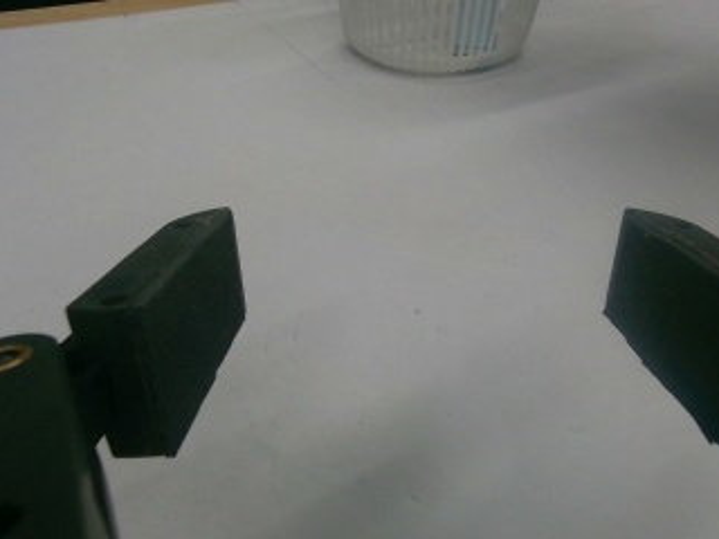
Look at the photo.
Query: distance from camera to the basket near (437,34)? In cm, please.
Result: approximately 27.7 cm
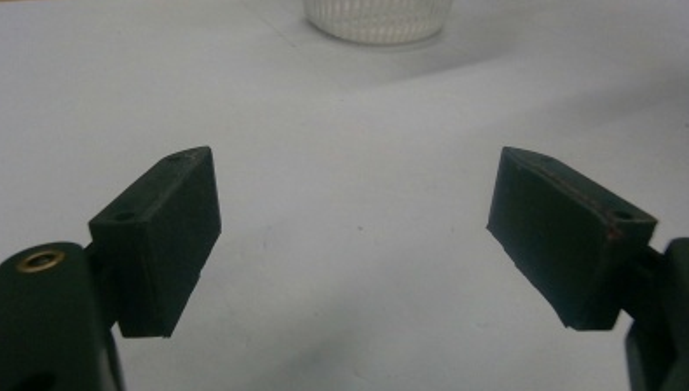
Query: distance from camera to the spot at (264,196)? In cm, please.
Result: approximately 17.7 cm
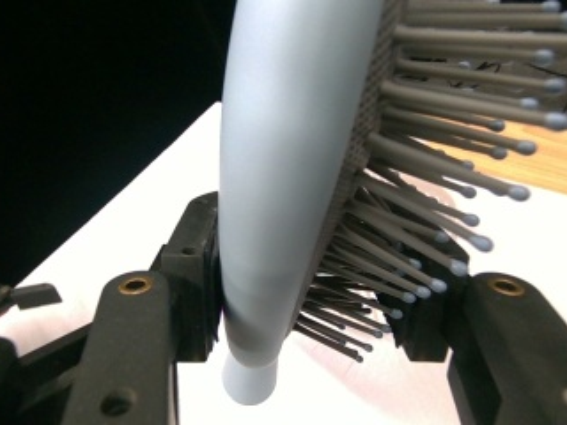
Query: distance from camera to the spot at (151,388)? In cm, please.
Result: approximately 5.0 cm
